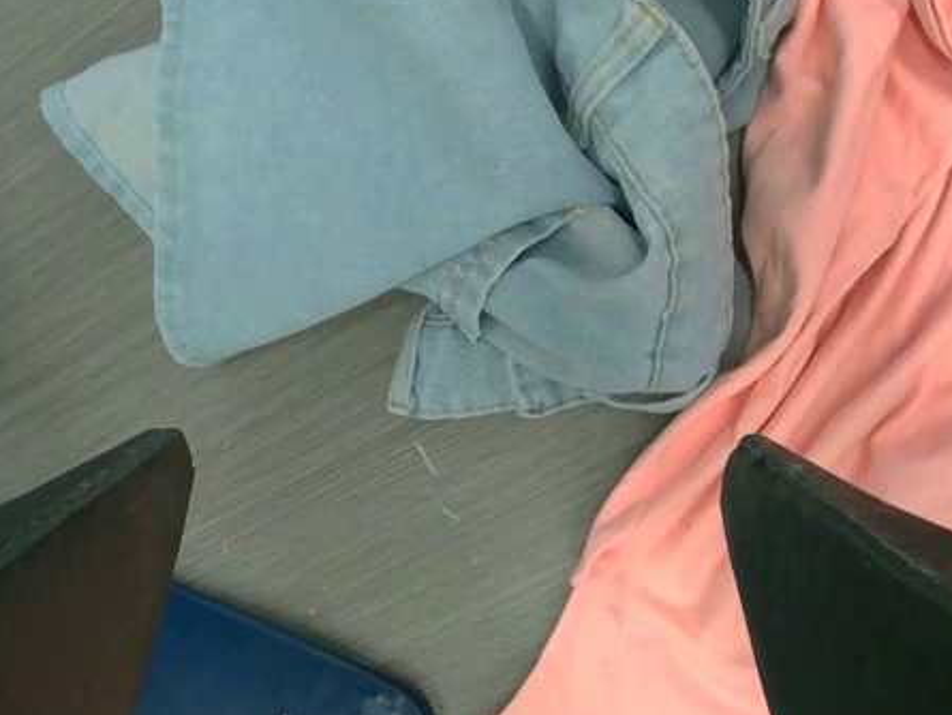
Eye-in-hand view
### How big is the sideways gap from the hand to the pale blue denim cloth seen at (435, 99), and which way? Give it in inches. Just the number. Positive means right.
-0.3

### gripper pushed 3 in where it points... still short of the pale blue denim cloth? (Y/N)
Y

